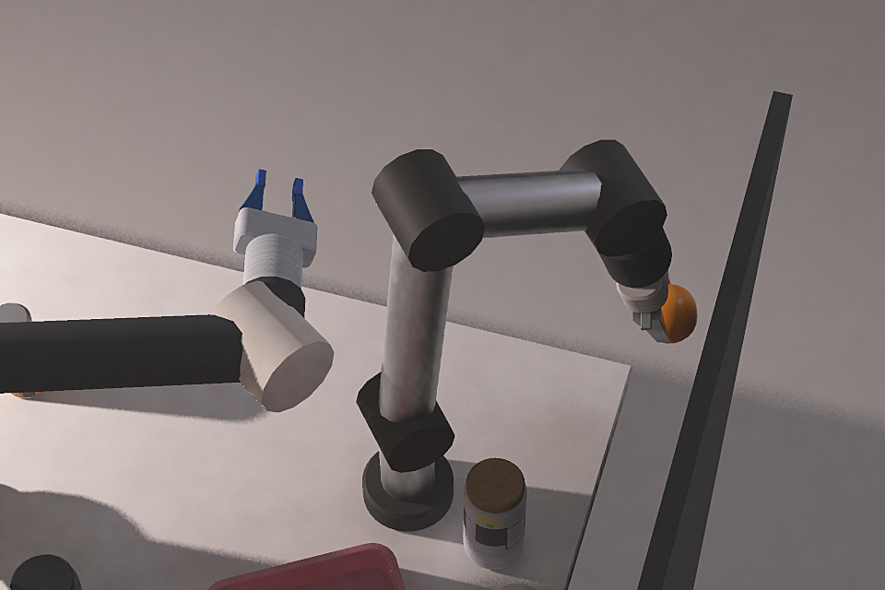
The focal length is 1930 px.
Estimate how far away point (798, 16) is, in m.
3.997
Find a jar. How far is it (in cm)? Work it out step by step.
Location: (494, 513)
Edges: (464, 513), (525, 513)
Span in the image = 525 - 464 = 61 px
Real span ~ 6.8 cm
Distance from the camera = focal length * real span / span in the image = 1930 * 6.8 / 61 = 215.1 cm
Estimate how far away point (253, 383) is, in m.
2.075
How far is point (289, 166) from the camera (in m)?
3.764
